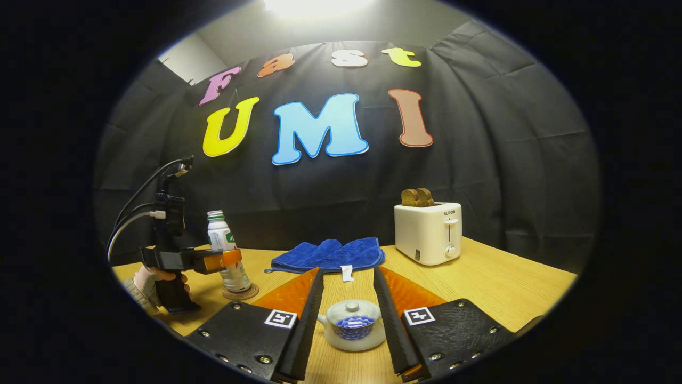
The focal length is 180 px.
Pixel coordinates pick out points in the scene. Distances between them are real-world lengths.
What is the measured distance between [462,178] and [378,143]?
39.9cm

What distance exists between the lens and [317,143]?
1.988 feet

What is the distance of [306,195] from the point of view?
60.7 cm

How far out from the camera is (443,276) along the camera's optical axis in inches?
10.71

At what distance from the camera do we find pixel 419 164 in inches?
24.47

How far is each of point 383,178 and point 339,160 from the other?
0.179 meters

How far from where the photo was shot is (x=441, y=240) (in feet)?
1.064

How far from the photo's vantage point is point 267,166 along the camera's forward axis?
0.611 metres

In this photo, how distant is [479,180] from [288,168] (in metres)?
0.757

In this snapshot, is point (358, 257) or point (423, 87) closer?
point (358, 257)

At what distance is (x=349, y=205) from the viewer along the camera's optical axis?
0.608m

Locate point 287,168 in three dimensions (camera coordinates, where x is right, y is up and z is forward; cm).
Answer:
(-20.2, 11.9, 60.9)

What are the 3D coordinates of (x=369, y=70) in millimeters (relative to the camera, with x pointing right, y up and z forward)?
(147, 757, 655)

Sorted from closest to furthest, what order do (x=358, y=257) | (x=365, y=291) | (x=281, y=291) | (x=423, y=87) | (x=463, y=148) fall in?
(x=281, y=291) < (x=365, y=291) < (x=358, y=257) < (x=463, y=148) < (x=423, y=87)

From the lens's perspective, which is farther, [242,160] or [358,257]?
[242,160]

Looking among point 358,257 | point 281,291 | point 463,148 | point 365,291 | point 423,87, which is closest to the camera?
point 281,291

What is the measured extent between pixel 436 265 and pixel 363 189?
383 mm

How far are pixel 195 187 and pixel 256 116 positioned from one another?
47.0 centimetres

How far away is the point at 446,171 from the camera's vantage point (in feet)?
2.031

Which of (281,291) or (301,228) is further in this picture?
(301,228)

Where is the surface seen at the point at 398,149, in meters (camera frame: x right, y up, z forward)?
(0.226, 0.213, 0.621)

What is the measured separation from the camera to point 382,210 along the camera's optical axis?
0.609 m

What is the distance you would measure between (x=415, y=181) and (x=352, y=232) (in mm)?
328
